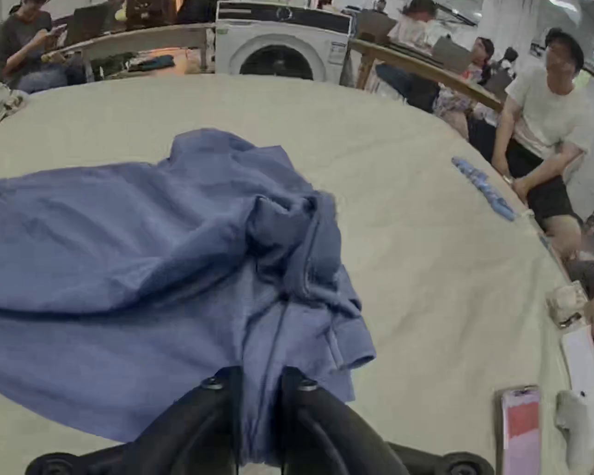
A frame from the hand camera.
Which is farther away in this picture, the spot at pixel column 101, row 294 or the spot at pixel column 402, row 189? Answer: the spot at pixel column 402, row 189
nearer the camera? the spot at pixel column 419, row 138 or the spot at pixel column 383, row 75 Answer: the spot at pixel column 419, row 138
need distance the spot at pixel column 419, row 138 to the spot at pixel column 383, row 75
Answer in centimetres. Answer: around 184.2 cm
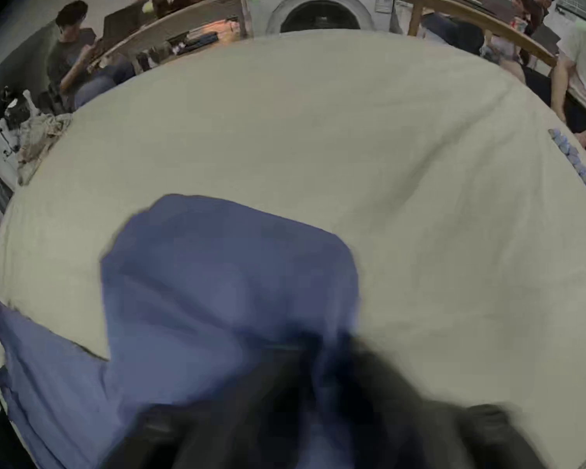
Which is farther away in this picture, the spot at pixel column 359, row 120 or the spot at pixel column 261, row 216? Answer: the spot at pixel column 359, row 120
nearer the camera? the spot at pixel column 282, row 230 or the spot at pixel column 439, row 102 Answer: the spot at pixel column 282, row 230
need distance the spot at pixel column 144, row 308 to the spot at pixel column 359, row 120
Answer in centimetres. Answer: around 21.4 cm
